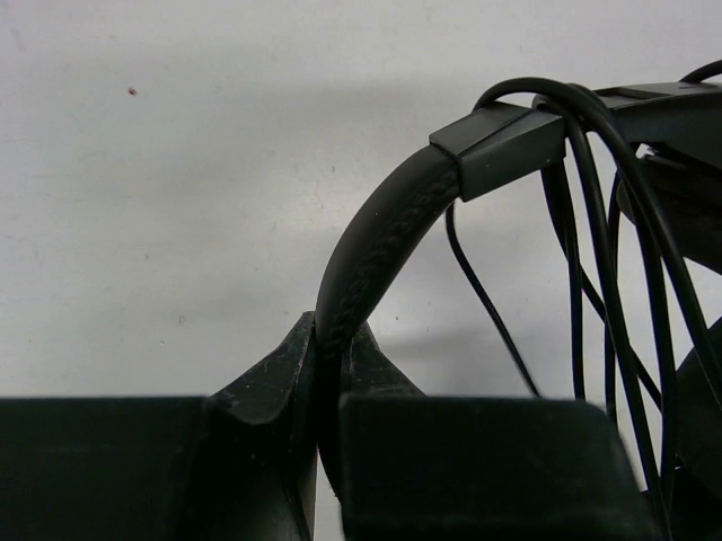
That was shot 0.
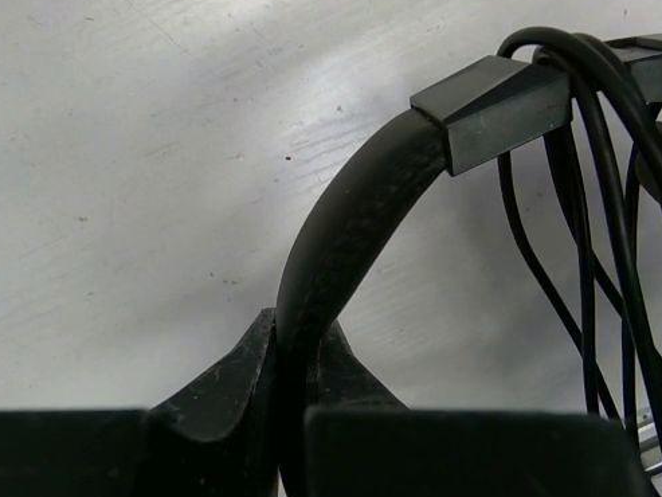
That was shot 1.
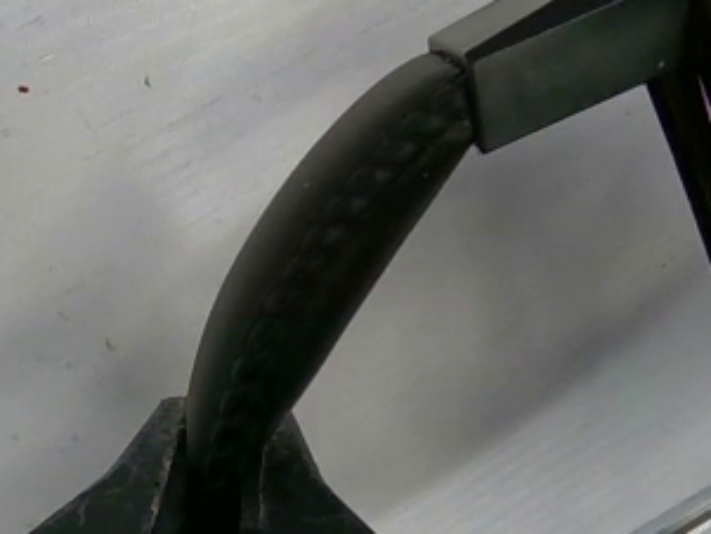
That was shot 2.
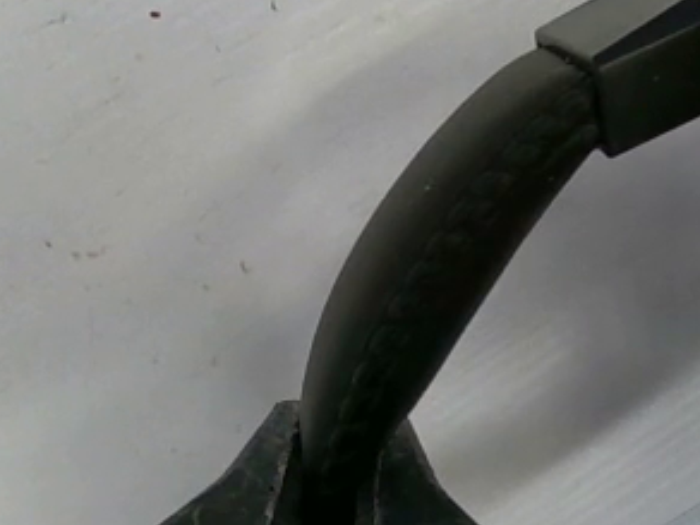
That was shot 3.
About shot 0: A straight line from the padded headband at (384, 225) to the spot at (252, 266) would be 0.199m long.
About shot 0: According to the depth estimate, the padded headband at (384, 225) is 0.098m from the camera.
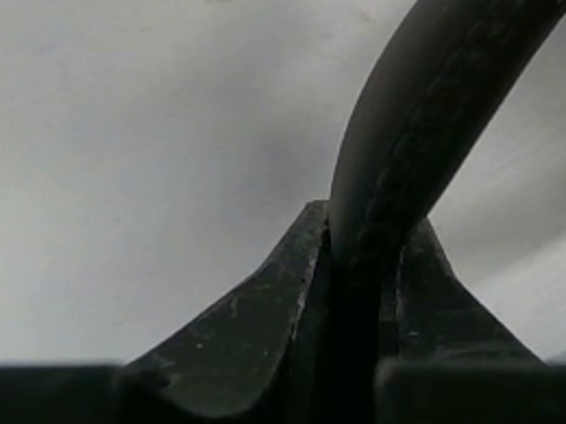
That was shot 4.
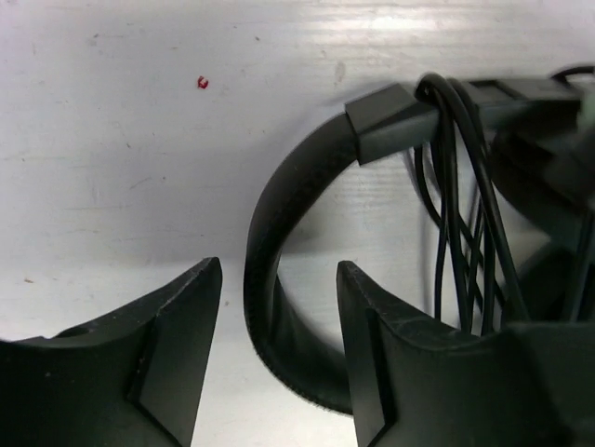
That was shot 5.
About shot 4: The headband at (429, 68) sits 0.101m from the camera.
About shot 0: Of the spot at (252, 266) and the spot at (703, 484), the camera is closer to the spot at (703, 484).
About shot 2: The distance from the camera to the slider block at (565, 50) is 0.099m.
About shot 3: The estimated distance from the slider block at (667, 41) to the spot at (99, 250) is 0.136m.
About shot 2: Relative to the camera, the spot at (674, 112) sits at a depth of 0.113m.
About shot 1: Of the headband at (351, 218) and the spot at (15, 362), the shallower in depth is the headband at (351, 218).
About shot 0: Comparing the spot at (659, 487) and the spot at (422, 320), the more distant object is the spot at (422, 320).
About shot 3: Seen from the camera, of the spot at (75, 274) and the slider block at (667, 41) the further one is the spot at (75, 274).
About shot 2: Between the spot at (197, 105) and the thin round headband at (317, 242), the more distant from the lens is the spot at (197, 105).
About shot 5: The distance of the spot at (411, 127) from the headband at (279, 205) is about 0.048m.
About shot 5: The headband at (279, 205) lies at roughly 0.120m from the camera.
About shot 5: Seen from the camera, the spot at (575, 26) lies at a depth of 0.136m.
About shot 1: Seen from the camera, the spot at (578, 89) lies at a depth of 0.097m.
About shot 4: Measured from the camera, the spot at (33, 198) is 0.212m away.
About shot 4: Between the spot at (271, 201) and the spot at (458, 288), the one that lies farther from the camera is the spot at (271, 201).
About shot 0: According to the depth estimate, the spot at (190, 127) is 0.274m from the camera.
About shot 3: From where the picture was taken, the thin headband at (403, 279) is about 0.104m away.
